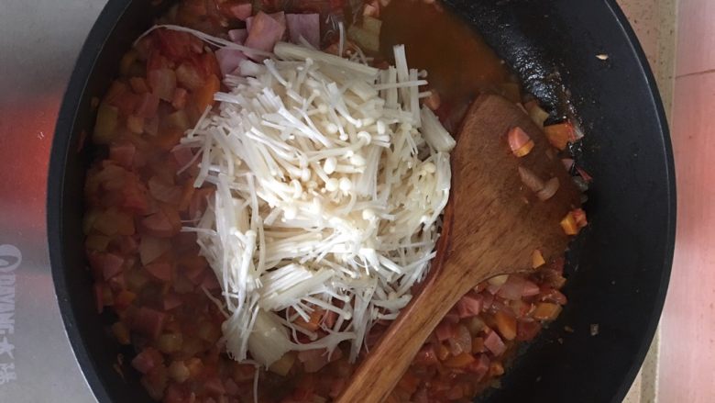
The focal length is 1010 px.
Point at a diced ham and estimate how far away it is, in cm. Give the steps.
Position in the image: (264, 32)
Edge pixels: (256, 58), (280, 13)
Size in pixels = sqrt((280 - 256)^2 + (58 - 13)^2) = 51 px
Actual size: about 2.4 cm
Distance from the camera = focal length * actual size / size in pixels = 1010 * 2.4 / 51 = 47.5 cm
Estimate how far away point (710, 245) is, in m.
0.497
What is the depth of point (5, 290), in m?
0.472
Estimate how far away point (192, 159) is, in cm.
46.1
